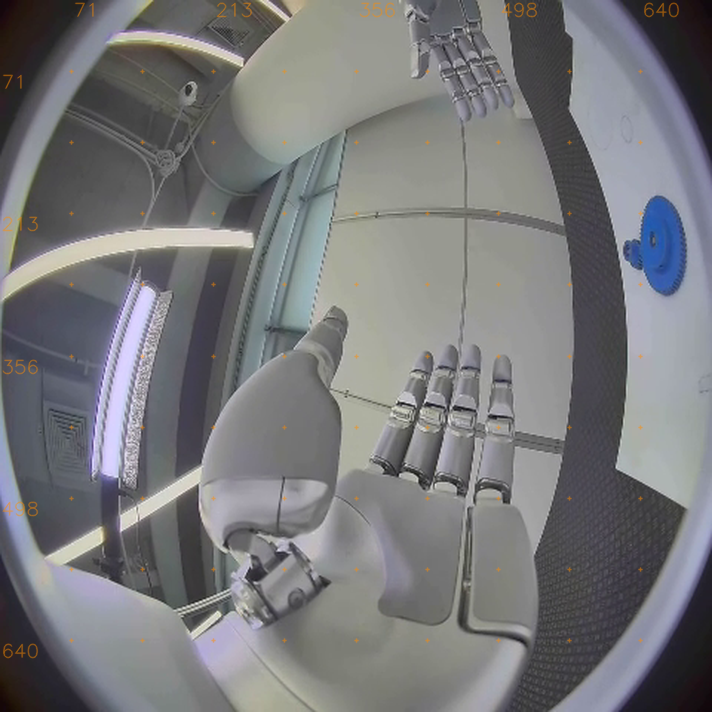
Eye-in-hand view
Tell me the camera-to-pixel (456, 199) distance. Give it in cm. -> Somewhere near 93.4 centimeters.
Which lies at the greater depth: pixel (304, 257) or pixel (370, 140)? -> Pixel (304, 257) is the more distant one.
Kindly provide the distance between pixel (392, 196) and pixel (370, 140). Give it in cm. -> Straight line: 58.2 centimeters.
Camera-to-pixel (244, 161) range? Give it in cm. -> Looks like 111.9 centimeters.
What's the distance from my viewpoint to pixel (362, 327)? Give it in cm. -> Roughly 106.4 centimeters.
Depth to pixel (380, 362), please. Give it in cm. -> It's roughly 99.7 centimeters from the lens.
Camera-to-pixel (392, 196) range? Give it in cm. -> The depth is 110.0 centimeters.
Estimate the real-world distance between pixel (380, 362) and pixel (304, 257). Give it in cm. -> My estimate is 116.7 centimeters.
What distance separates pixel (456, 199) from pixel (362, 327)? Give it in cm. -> Straight line: 79.8 centimeters.
